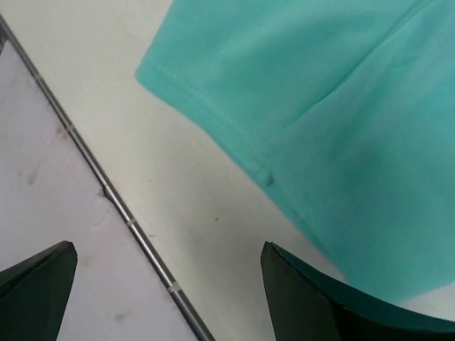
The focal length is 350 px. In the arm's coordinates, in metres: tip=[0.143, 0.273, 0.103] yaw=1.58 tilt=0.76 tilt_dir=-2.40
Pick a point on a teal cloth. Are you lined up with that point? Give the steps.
Teal cloth: at (330, 94)
Spot straight below the gripper: (250, 195)
Error right in the image ~ 0.042 m
Error up in the image ~ 0.063 m
Image right, in the arm's axes = (cos(yaw), sin(yaw)) = (cos(1.58), sin(1.58)) = (-0.009, 1.000)
Image up, in the arm's axes = (-sin(yaw), cos(yaw)) = (-1.000, -0.009)
Move = error right * image right + error up * image up = 0.042 * (-0.009, 1.000) + 0.063 * (-1.000, -0.009) = (-0.063, 0.041) m
New position = tip + move = (0.143, 0.273) + (-0.063, 0.041) = (0.080, 0.314) m
Distance to move = sqrt((-0.063)**2 + 0.041**2) = 0.075 m
Lined up (within 0.02 m)? 0.075 >= 0.02, so no
